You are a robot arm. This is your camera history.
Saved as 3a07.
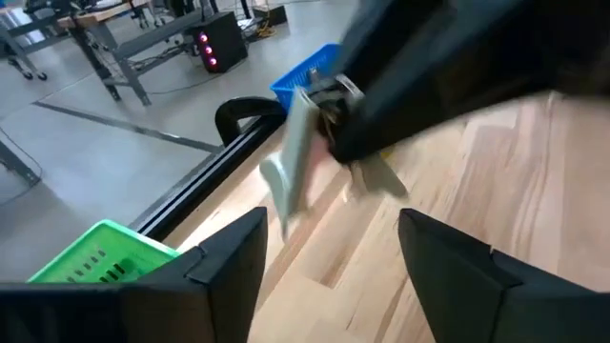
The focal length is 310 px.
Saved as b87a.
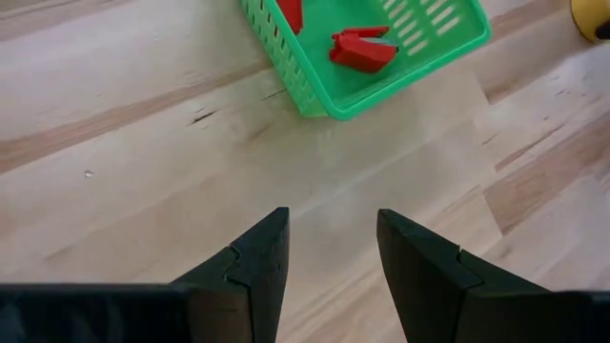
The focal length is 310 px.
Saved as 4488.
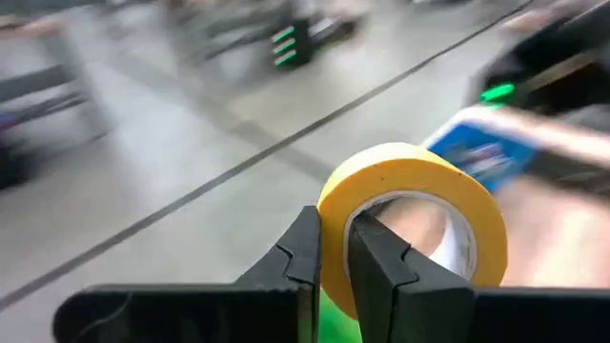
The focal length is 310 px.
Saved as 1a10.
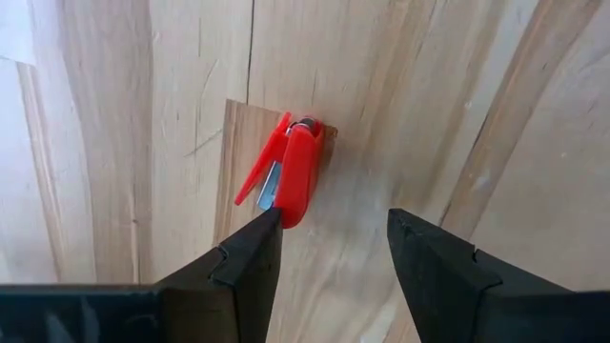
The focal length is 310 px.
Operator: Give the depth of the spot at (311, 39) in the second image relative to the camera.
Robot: roughly 0.19m
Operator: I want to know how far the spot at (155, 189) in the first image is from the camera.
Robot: roughly 1.89m
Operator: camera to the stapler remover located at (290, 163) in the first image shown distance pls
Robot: roughly 0.10m
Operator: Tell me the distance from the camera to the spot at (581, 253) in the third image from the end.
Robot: roughly 0.25m
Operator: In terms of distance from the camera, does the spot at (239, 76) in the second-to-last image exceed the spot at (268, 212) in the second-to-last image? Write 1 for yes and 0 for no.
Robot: 1
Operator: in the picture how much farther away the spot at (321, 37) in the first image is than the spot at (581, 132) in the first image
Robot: roughly 3.15m
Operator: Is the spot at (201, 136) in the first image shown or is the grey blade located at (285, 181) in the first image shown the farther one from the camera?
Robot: the spot at (201, 136) in the first image shown
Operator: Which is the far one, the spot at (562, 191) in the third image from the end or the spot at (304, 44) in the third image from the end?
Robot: the spot at (562, 191) in the third image from the end
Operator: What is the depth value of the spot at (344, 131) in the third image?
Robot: roughly 2.34m
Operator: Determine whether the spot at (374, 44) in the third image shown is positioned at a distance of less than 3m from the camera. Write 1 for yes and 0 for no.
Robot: 0
